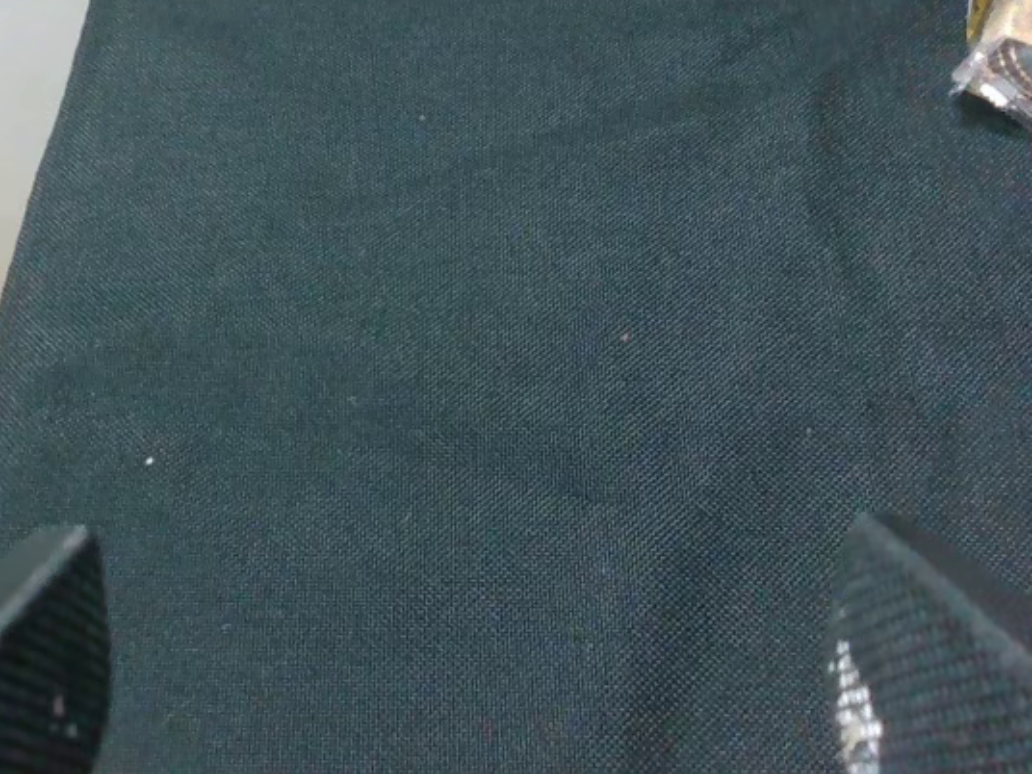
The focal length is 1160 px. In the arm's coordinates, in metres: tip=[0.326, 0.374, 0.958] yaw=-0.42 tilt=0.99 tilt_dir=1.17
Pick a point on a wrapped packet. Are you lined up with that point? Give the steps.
Wrapped packet: pixel (996, 14)
Spot straight below the gripper: below the image
Error right in the image ≈ 0.210 m
Error up in the image ≈ 0.298 m
Image right, in the arm's axes = (cos(yaw), sin(yaw)) = (cos(-0.42), sin(-0.42)) = (0.913, -0.408)
Image up, in the arm's axes = (-sin(yaw), cos(yaw)) = (0.408, 0.913)
Move = error right × image right + error up × image up = 0.210 × (0.913, -0.408) + 0.298 × (0.408, 0.913) = (0.313, 0.186) m
New position = tip + move = (0.326, 0.374) + (0.313, 0.186) = (0.639, 0.560) m
Distance to move = √(0.313² + 0.186²) = 0.364 m
Lined up (within 0.02 m)? 0.364 ≥ 0.02, so no
